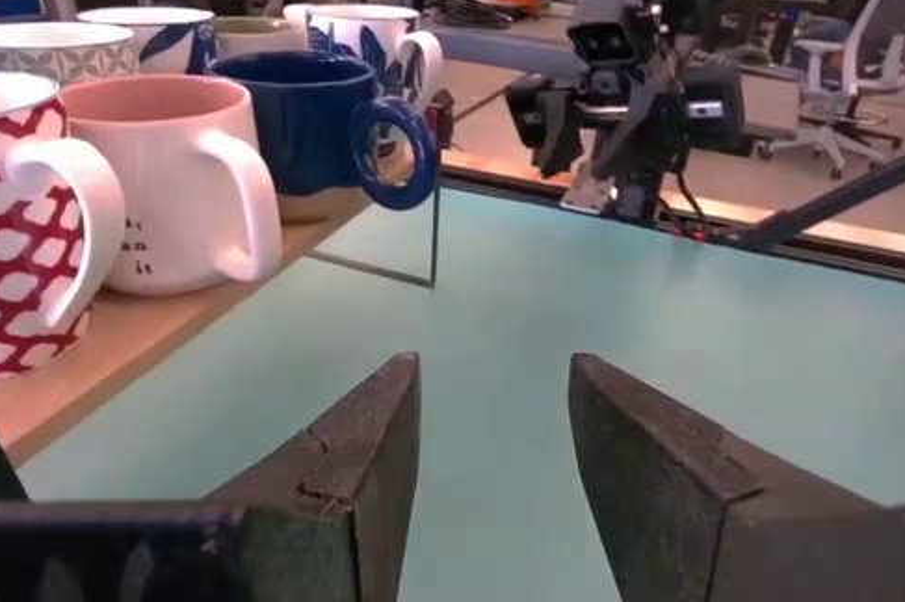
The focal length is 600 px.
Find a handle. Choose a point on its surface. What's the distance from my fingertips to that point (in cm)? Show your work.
Where the fingertips would meet: at (497, 379), depth ≈ 11.0 cm
Handle: at (244, 266), depth ≈ 28.1 cm
Ahead = object depth − fingertip depth = 28.1 − 11.0 = 17.1 cm
Right of the fingertips ≈ -10.2 cm
Down from the fingertips ≈ -2.3 cm
Total distance = √(ahead² + right² + down²) = √(17.1² + (-10.2)² + (-2.3)²) = 20.0 cm
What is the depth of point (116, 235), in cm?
21.6
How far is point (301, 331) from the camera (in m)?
0.526
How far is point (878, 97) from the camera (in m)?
3.611
